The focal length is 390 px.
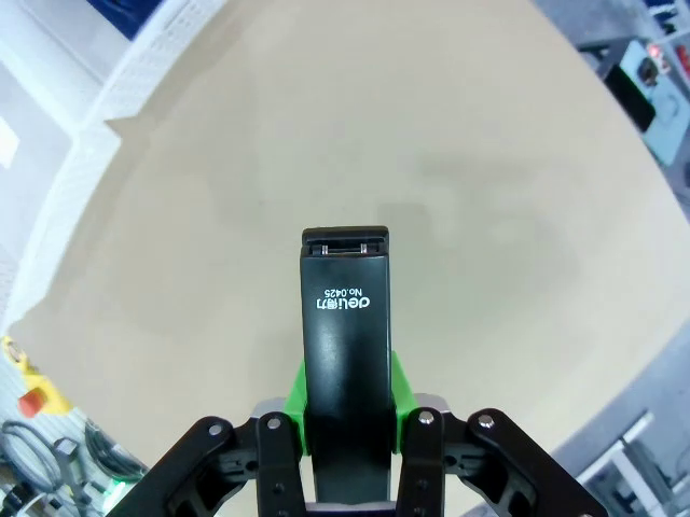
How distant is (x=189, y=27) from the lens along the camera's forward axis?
22.5cm

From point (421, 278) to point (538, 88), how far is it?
173 mm

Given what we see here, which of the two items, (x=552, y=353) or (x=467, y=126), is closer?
(x=467, y=126)

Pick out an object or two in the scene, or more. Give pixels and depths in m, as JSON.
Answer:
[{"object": "black desk stapler", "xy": [345, 357], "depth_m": 0.112}]

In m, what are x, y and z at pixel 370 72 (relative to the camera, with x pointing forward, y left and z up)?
(0.252, -0.017, 0.135)

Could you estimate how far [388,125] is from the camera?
263 millimetres

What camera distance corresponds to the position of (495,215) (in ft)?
0.913

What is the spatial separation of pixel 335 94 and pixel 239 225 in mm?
120

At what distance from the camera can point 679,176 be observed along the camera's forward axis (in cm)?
101.6

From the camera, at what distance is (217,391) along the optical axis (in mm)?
336

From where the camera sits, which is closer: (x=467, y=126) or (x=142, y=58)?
(x=142, y=58)

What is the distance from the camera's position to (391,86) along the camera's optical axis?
0.254 meters

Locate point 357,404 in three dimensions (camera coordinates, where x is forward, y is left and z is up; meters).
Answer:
(0.112, -0.004, -0.041)

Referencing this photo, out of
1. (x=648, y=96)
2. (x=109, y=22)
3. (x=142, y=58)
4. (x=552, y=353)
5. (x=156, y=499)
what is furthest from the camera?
(x=648, y=96)

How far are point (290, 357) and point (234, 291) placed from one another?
72 millimetres

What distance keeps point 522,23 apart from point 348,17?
0.426ft

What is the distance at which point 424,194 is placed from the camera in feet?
0.906

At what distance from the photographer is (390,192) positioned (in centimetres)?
27.7
